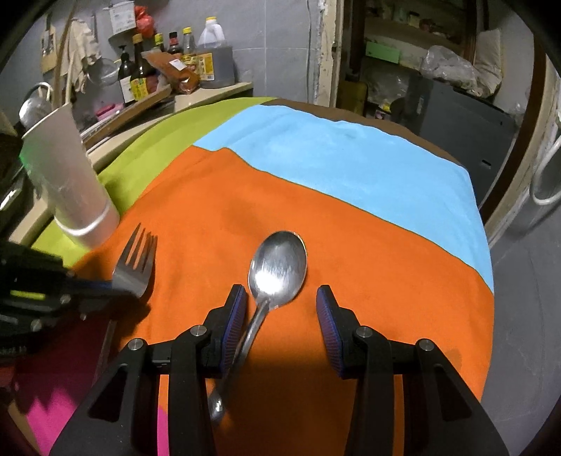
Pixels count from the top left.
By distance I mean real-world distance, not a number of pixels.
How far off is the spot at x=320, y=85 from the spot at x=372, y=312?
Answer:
Around 60.7cm
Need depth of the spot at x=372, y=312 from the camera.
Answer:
Around 11.3cm
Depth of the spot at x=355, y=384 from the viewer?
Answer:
Around 8.8cm
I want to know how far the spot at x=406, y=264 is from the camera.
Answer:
Around 13.0cm
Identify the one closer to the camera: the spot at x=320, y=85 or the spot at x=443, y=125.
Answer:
The spot at x=320, y=85
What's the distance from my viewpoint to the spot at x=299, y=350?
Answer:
Around 10.2cm
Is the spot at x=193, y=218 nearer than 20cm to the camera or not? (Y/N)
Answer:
Y
